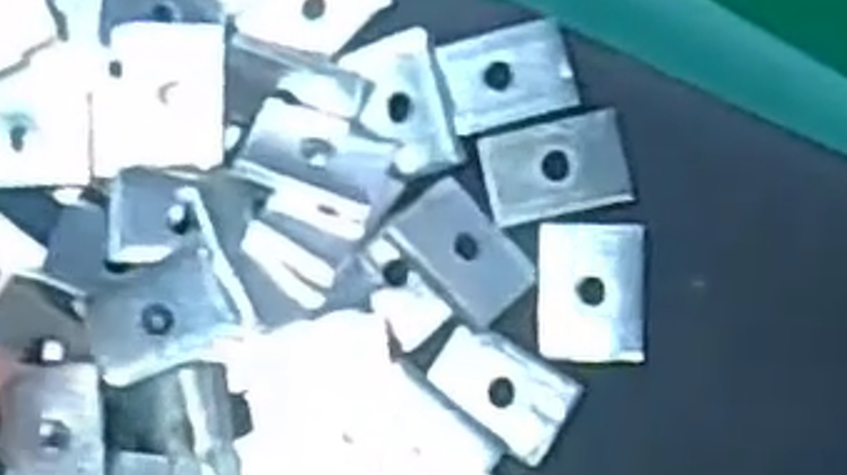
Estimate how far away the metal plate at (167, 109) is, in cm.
30.9
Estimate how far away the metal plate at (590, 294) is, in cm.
31.0
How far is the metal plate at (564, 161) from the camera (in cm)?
31.0
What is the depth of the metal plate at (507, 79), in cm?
31.3
